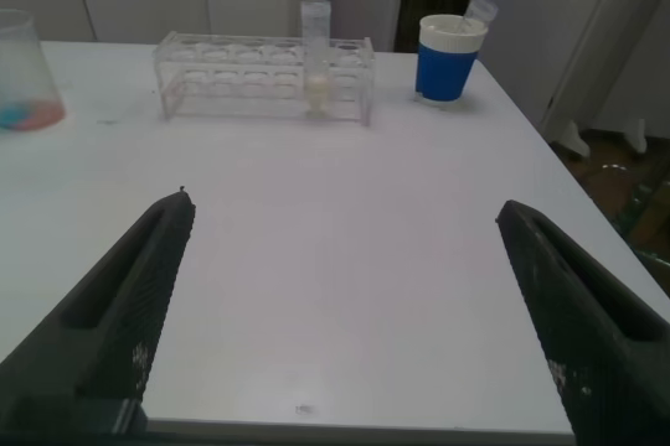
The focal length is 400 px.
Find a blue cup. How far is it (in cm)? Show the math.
Position in the image: (452, 39)
Edge pixels: (418, 56), (473, 61)
Span in the image = sqrt((473 - 418)^2 + (61 - 56)^2) = 55 px
Real span: about 6.4 cm
Depth = focal length * real span / span in the image = 400 * 6.4 / 55 = 46.5 cm
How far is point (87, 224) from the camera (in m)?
0.33
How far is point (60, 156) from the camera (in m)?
0.40
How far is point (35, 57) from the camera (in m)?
0.41
